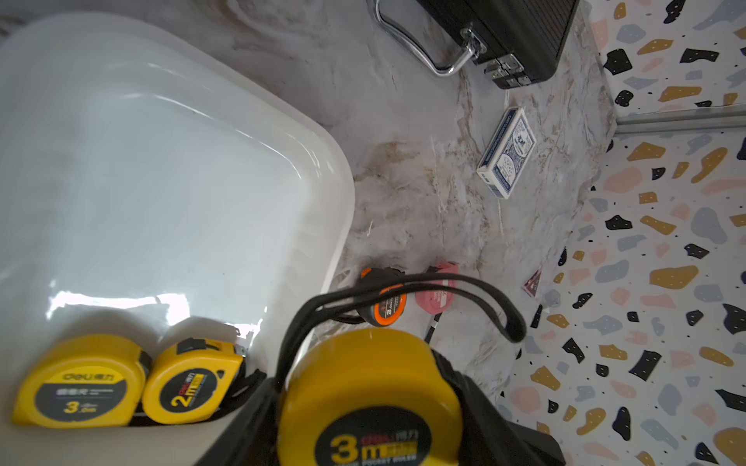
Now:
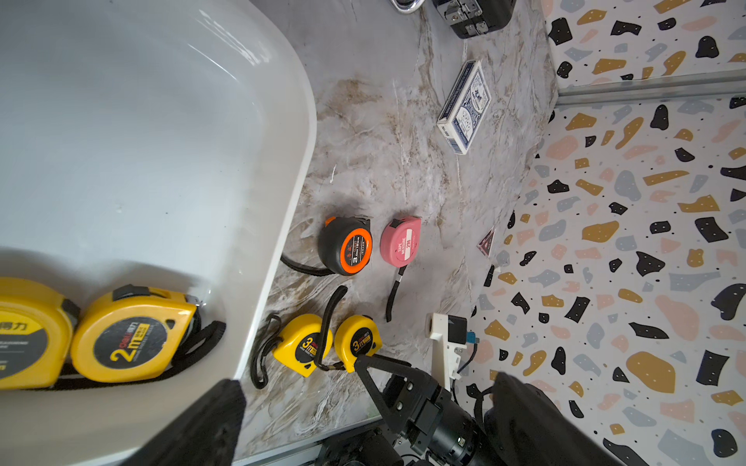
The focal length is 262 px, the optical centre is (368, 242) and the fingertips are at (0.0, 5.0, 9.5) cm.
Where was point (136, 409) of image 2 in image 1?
[189, 449]
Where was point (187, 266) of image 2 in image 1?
[236, 318]
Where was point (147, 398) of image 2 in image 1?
[199, 435]
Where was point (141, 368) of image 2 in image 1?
[195, 412]
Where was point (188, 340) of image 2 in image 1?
[234, 384]
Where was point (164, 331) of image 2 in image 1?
[215, 380]
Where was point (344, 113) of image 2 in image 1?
[382, 173]
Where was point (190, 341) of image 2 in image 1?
[236, 386]
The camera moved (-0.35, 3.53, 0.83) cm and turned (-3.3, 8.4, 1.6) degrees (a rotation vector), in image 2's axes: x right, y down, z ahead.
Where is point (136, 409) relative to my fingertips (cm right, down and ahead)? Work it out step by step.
Match in image 1: (189, 449)
Lens distortion: small
Without the rotation = (189, 449) rotated by (3.3, -8.4, -1.6) degrees = (143, 453)
Parallax in y = 453 − 409 = 44 px
Pixels from centre = 453 − 242 = 211 px
Depth = (focal length × move down − pixels from centre × move ahead) ÷ parallax = (262 × 3.53 − 211 × 0.83) ÷ 44 = (924.86 − 175.13) ÷ 44 = 749.73 ÷ 44 = 17.0 cm
Right of the camera ≈ -15.2 cm
Down from the camera ≈ 10.2 cm
Offset = (right, down, depth) − fingertips = (-15.2, 10.2, 17.0) − (0.0, 5.0, 9.5) = (-15.2, 5.2, 7.5) cm
Would closing now pinch that exact spot? no
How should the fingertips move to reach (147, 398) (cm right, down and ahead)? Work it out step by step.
Match in image 1: (199, 435)
Lens distortion: small
Without the rotation = (199, 435) rotated by (3.3, -8.4, -1.6) degrees = (154, 438)
Parallax in y = 438 − 398 = 40 px
Pixels from centre = 438 − 242 = 196 px
Depth = (focal length × move down − pixels from centre × move ahead) ÷ parallax = (262 × 3.53 − 196 × 0.83) ÷ 40 = (924.86 − 162.68) ÷ 40 = 762.18 ÷ 40 = 19.1 cm
Right of the camera ≈ -16.2 cm
Down from the camera ≈ 10.6 cm
Offset = (right, down, depth) − fingertips = (-16.2, 10.6, 19.1) − (0.0, 5.0, 9.5) = (-16.2, 5.6, 9.6) cm
Would closing now pinch that exact spot? no
